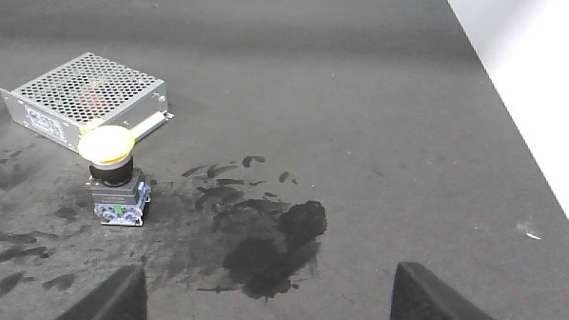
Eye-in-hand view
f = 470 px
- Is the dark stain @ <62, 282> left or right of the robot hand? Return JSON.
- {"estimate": "left"}
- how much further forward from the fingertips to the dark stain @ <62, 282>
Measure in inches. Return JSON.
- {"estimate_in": 7.5}
